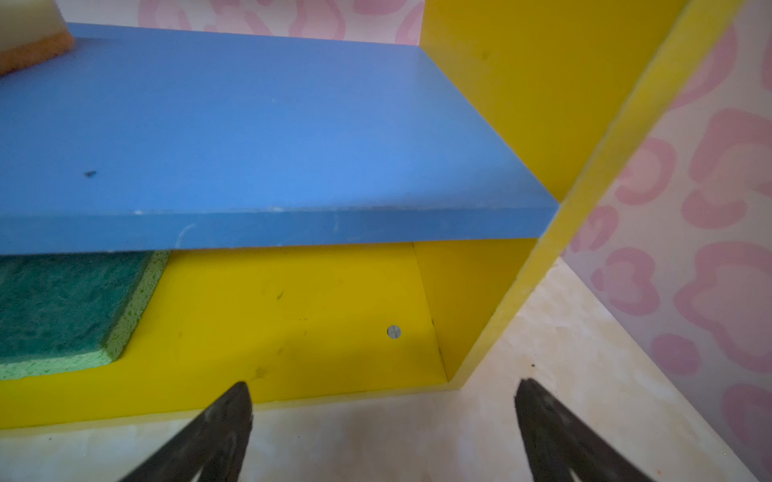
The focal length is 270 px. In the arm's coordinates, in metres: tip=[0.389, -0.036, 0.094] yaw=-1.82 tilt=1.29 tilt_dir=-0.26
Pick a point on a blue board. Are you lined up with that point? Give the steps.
Blue board: at (175, 139)
Spot straight below the gripper: (373, 454)
Offset right in the picture ~ -0.071 m
Offset up in the picture ~ 0.052 m
Picture right, in the arm's axes = (cos(yaw), sin(yaw)) = (cos(-1.82), sin(-1.82)) = (-0.247, -0.969)
Picture up, in the arm's axes = (-sin(yaw), cos(yaw)) = (0.969, -0.247)
Move = offset right * picture right + offset up * picture up = -0.071 * (-0.247, -0.969) + 0.052 * (0.969, -0.247) = (0.068, 0.056) m
New position = tip + move = (0.389, -0.036) + (0.068, 0.056) = (0.457, 0.020) m
Distance to move = sqrt(0.068**2 + 0.056**2) = 0.088 m
Lined up (within 0.02 m)? 0.088 >= 0.02, so no
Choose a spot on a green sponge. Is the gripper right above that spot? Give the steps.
Green sponge: at (73, 300)
Spot straight below the gripper: (373, 454)
Offset right in the picture ~ -0.190 m
Offset up in the picture ~ 0.067 m
Picture right, in the arm's axes = (cos(yaw), sin(yaw)) = (cos(-1.82), sin(-1.82)) = (-0.247, -0.969)
Picture up, in the arm's axes = (-sin(yaw), cos(yaw)) = (0.969, -0.247)
Move = offset right * picture right + offset up * picture up = -0.190 * (-0.247, -0.969) + 0.067 * (0.969, -0.247) = (0.112, 0.168) m
New position = tip + move = (0.389, -0.036) + (0.112, 0.168) = (0.501, 0.132) m
Distance to move = sqrt(0.112**2 + 0.168**2) = 0.202 m
Lined up (within 0.02 m)? 0.202 >= 0.02, so no
